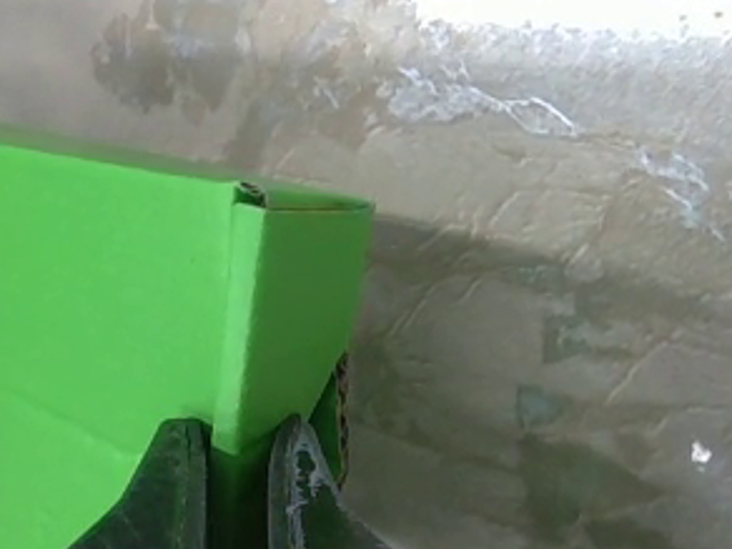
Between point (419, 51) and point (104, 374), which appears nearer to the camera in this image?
point (104, 374)

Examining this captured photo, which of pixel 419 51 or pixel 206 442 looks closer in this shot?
pixel 206 442

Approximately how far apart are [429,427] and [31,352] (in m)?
0.09

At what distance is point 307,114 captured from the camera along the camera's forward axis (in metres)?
0.24

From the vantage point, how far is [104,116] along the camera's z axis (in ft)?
0.93

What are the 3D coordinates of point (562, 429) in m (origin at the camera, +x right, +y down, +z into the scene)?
(0.038, 0.031, 0.200)

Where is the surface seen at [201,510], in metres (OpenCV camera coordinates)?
(-0.017, 0.025, 0.103)

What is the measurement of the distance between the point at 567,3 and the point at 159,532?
0.14m

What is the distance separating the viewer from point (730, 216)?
0.589 feet

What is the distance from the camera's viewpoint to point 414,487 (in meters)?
0.22

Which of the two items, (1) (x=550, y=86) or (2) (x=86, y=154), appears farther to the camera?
(1) (x=550, y=86)

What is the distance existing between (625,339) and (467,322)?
1.35 inches

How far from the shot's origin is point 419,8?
21.7 centimetres

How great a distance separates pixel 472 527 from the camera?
0.699ft

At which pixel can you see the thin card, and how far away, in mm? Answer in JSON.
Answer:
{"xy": [236, 482], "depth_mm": 131}

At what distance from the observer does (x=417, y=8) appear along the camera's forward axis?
21.7 centimetres

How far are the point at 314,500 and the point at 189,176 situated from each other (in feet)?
0.17

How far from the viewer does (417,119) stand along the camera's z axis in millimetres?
218
